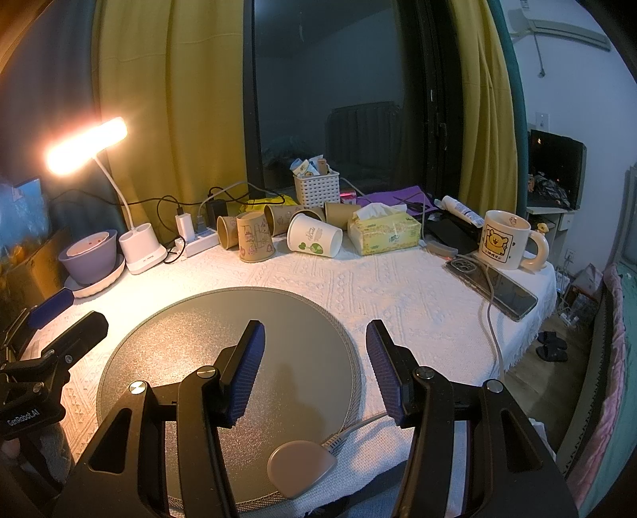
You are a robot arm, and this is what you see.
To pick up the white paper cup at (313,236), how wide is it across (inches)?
2.4

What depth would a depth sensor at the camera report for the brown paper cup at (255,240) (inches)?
17.0

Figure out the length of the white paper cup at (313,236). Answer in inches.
3.8

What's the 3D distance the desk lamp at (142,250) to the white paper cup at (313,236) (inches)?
15.4

